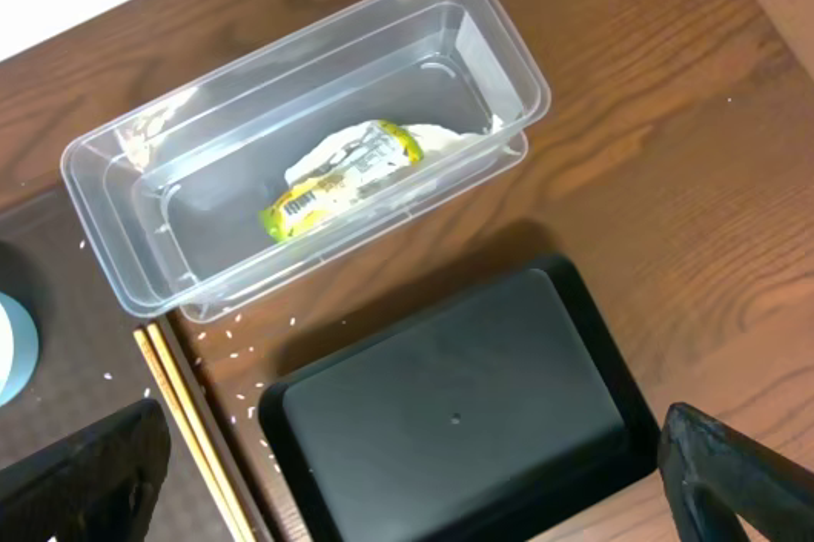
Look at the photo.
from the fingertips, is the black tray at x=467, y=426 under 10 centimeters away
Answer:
no
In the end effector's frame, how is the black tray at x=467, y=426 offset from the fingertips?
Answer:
right: 4.8 centimeters / down: 21.8 centimeters / forward: 24.3 centimeters
